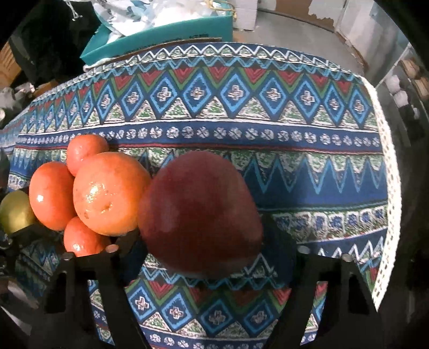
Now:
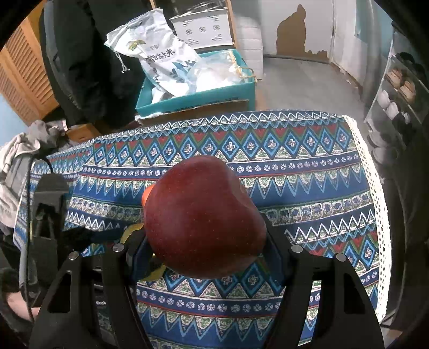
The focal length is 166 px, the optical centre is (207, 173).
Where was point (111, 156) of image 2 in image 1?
[39, 120]
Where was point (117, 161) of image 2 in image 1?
[43, 125]
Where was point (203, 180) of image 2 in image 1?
moved
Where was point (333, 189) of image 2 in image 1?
[336, 189]
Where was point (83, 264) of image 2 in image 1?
on the gripper
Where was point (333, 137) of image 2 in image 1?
[344, 102]
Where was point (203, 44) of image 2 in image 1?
out of view
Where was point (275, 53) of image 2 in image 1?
[273, 9]
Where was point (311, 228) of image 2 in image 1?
hidden
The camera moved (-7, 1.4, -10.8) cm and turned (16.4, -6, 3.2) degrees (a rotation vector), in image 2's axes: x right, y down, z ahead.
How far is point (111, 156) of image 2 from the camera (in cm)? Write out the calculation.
Match in image 1: (39, 120)
Lens distortion: too large to triangulate
Estimated depth ~ 31.7 cm
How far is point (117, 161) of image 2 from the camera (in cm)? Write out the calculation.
Match in image 1: (43, 125)
Lens distortion: too large to triangulate
Estimated depth ~ 31.1 cm
